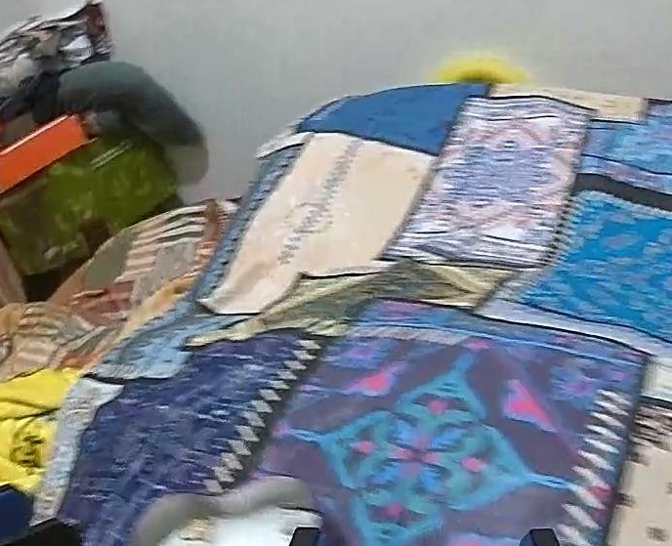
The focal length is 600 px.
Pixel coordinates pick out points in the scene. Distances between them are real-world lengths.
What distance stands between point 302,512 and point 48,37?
5.695 ft

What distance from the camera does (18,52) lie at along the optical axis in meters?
1.563

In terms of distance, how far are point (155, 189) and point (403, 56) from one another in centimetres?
87.2

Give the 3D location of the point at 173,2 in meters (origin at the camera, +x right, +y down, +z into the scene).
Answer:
(-0.497, -0.824, 1.639)

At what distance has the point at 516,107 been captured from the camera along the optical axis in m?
0.757

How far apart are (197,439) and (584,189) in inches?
18.87

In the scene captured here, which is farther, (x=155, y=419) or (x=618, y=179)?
(x=618, y=179)

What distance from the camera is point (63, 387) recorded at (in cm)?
60.3

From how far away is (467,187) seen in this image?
69.1 centimetres

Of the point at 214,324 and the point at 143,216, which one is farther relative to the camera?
the point at 143,216

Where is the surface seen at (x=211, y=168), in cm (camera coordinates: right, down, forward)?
(-40.3, -34.6, 191.4)

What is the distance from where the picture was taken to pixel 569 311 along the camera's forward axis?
42.8cm

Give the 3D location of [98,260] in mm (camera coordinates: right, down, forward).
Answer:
(-523, -46, 1262)

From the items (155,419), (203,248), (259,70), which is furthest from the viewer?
(259,70)

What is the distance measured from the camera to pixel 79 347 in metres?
0.916

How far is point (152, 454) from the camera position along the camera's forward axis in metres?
0.360

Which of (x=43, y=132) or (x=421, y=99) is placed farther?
(x=43, y=132)

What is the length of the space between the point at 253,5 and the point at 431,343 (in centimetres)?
146.2

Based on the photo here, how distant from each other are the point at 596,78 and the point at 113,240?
116.6 centimetres

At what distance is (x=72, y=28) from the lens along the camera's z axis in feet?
5.248

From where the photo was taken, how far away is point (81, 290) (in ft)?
3.920

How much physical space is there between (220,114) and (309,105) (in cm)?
30.0

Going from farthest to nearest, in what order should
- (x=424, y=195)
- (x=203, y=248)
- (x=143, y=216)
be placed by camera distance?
(x=143, y=216), (x=203, y=248), (x=424, y=195)
